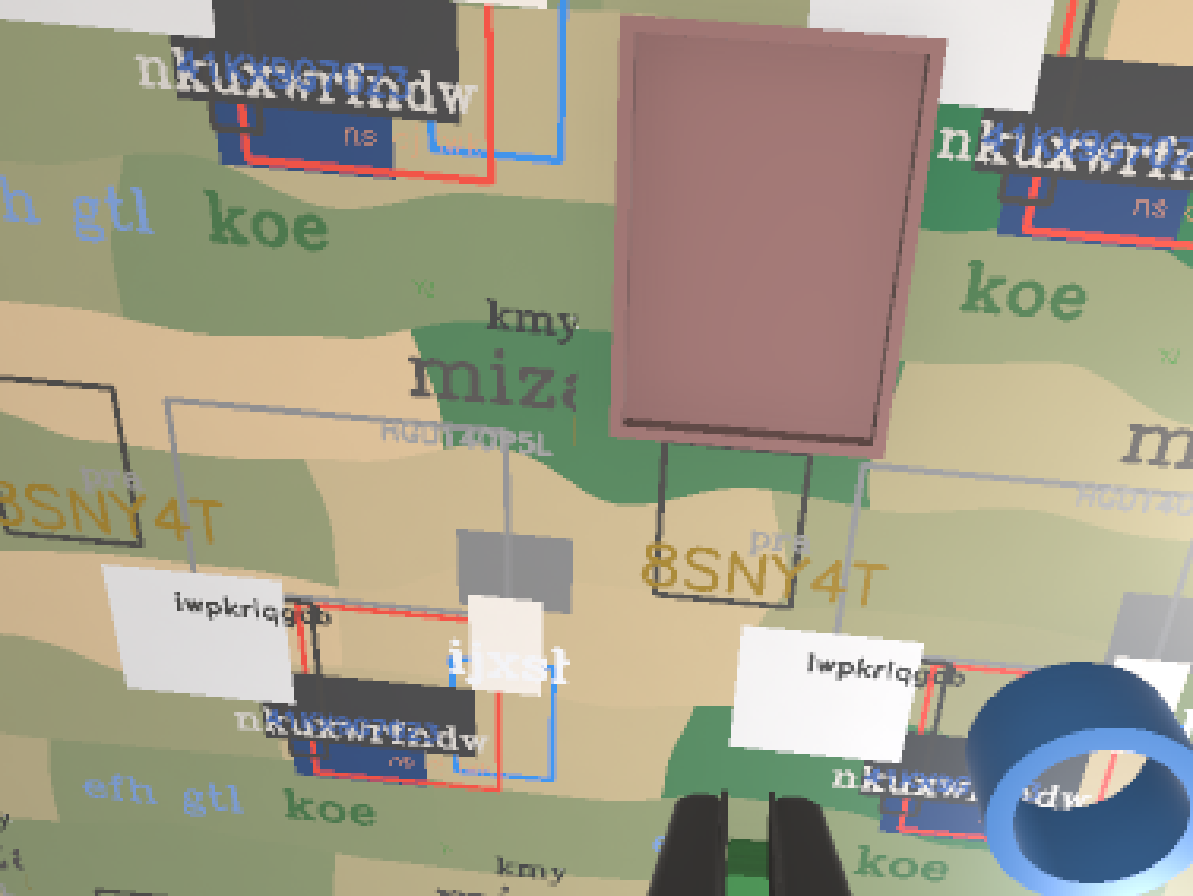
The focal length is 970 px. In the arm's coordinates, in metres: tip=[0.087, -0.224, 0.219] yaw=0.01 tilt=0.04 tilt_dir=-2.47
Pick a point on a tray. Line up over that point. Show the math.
Tray: at (767, 232)
Spot straight below the gripper: (761, 256)
Error right in the picture ≈ 0.002 m
Error up in the picture ≈ 0.010 m
Picture right, in the arm's axes = (cos(yaw), sin(yaw)) = (cos(0.01), sin(0.01)) = (1.000, 0.010)
Picture up, in the arm's axes = (-sin(yaw), cos(yaw)) = (-0.010, 1.000)
Move = error right · picture right + error up · picture up = 0.002 · (1.000, 0.010) + 0.010 · (-0.010, 1.000) = (0.002, 0.010) m
New position = tip + move = (0.087, -0.224) + (0.002, 0.010) = (0.089, -0.214) m
Distance to move = √(0.002² + 0.010²) = 0.010 m
Lined up to begin with (within 0.02 m)? 0.010 < 0.02, so yes
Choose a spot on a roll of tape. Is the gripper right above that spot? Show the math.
Roll of tape: at (1112, 827)
Spot straight below the gripper: (761, 256)
Error right in the picture ≈ 0.180 m
Error up in the picture ≈ -0.264 m
Picture right, in the arm's axes = (cos(yaw), sin(yaw)) = (cos(0.01), sin(0.01)) = (1.000, 0.010)
Picture up, in the arm's axes = (-sin(yaw), cos(yaw)) = (-0.010, 1.000)
Move = error right · picture right + error up · picture up = 0.180 · (1.000, 0.010) + (-0.264) · (-0.010, 1.000) = (0.183, -0.262) m
New position = tip + move = (0.087, -0.224) + (0.183, -0.262) = (0.270, -0.486) m
Distance to move = √(0.183² + (-0.262)²) = 0.320 m
Lined up (within 0.02 m)? 0.320 ≥ 0.02, so no
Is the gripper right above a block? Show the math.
Block: at (748, 875)
Spot straight below the gripper: (761, 256)
Error right in the picture ≈ 0.007 m
Error up in the picture ≈ -0.301 m
Picture right, in the arm's axes = (cos(yaw), sin(yaw)) = (cos(0.01), sin(0.01)) = (1.000, 0.010)
Picture up, in the arm's axes = (-sin(yaw), cos(yaw)) = (-0.010, 1.000)
Move = error right · picture right + error up · picture up = 0.007 · (1.000, 0.010) + (-0.301) · (-0.010, 1.000) = (0.010, -0.301) m
New position = tip + move = (0.087, -0.224) + (0.010, -0.301) = (0.097, -0.525) m
Distance to move = √(0.010² + (-0.301)²) = 0.301 m
Lined up (within 0.02 m)? 0.301 ≥ 0.02, so no
